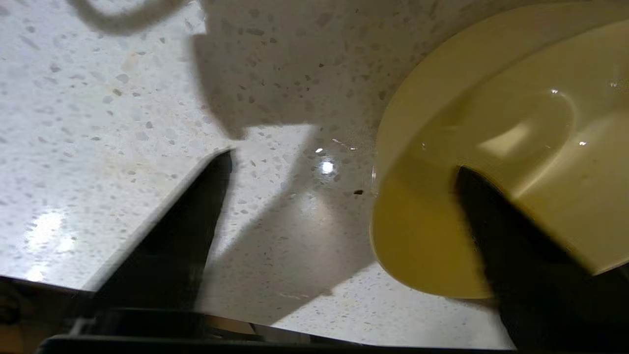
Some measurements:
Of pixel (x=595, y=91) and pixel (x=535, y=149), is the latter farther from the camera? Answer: Yes
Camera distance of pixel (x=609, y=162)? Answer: 5.7 inches
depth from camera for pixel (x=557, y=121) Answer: 5.6 inches
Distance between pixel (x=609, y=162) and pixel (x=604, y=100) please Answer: 1.2 inches
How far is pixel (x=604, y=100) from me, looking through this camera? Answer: 5.2 inches
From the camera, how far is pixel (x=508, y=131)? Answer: 5.8 inches
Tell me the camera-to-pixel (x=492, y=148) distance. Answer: 6.0 inches
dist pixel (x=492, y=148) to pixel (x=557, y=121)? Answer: 1.1 inches
